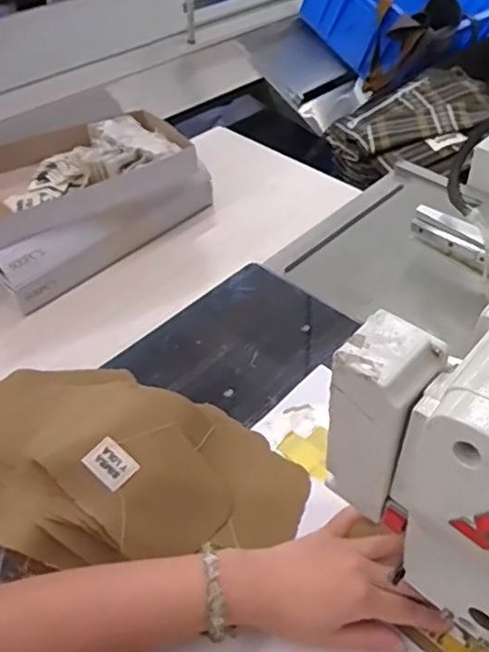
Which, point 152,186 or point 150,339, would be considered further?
point 152,186

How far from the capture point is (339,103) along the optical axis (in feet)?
4.858

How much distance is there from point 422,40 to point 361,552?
4.003ft

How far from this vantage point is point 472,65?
183.9 cm

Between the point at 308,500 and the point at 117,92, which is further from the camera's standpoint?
the point at 117,92

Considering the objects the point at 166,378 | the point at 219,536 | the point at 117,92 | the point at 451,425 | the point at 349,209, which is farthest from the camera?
the point at 117,92

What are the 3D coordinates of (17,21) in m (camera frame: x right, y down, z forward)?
(-0.544, -0.734, 1.476)

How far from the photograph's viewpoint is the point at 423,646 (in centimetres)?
42.6

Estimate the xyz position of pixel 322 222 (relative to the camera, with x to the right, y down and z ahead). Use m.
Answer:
(0.105, -0.139, 0.801)

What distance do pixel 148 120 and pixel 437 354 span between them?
0.653m

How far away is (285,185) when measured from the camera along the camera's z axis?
0.878 m

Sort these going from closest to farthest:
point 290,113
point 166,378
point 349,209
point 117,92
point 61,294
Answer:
point 166,378, point 61,294, point 349,209, point 117,92, point 290,113

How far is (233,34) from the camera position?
143.1 cm

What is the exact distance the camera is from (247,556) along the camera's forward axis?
44.0 centimetres

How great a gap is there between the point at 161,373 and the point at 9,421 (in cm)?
14.5

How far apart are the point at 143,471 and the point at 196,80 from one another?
1140 millimetres

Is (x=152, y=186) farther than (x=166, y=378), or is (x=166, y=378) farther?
(x=152, y=186)

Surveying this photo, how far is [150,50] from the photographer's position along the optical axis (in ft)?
4.376

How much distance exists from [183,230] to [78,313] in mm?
188

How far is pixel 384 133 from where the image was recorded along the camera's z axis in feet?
3.265

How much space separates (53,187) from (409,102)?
643 mm

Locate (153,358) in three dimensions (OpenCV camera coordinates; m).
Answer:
(-0.094, 0.034, 0.643)

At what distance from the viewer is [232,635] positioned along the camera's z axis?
0.447 m
